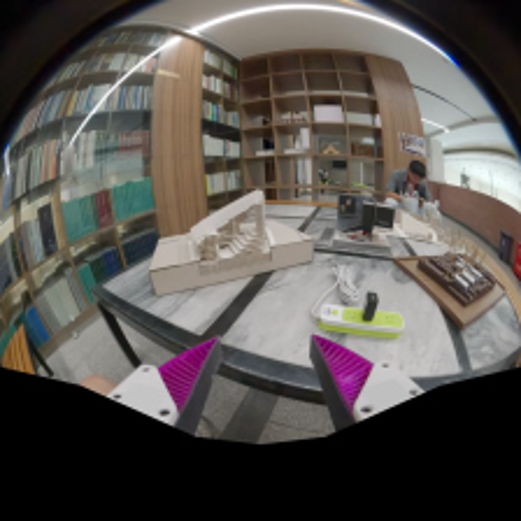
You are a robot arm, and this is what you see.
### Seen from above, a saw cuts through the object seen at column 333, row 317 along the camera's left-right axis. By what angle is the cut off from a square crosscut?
Approx. 66 deg.

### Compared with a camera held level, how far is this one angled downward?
Approx. 24 deg.

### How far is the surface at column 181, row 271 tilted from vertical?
Approx. 6 deg.

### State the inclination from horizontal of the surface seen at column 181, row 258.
Approx. 1 deg.

